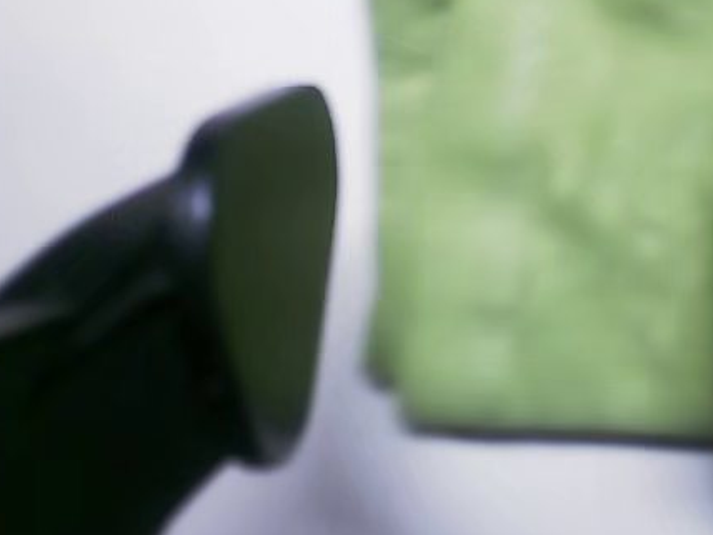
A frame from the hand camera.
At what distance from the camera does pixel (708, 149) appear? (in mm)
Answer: That's 147 millimetres.
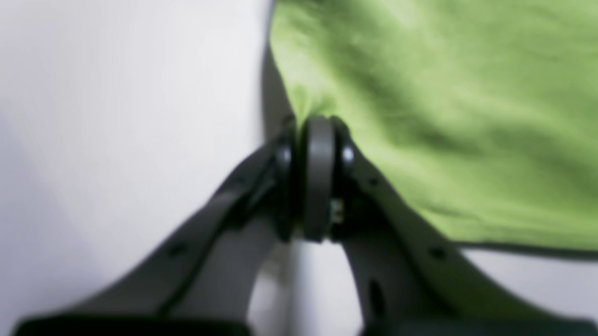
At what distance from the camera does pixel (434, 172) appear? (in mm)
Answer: That's 146 millimetres.
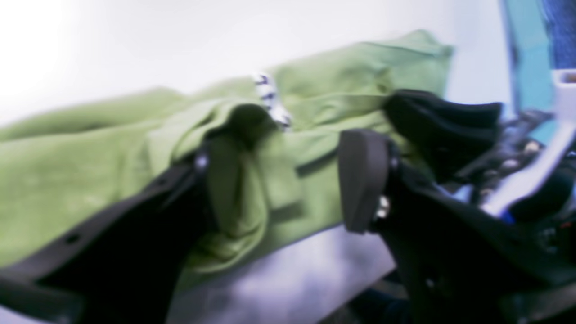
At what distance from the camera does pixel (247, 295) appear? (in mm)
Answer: That's 196 millimetres.
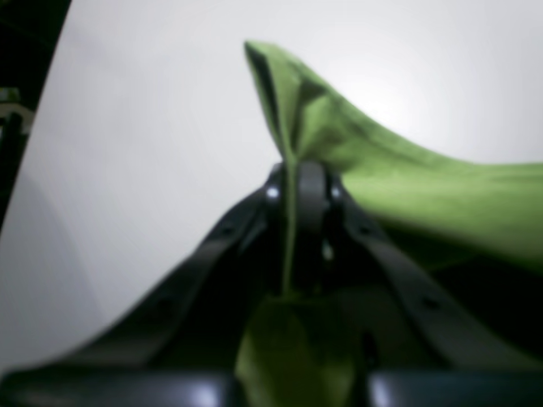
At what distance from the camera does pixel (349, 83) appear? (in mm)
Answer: That's 205 millimetres.
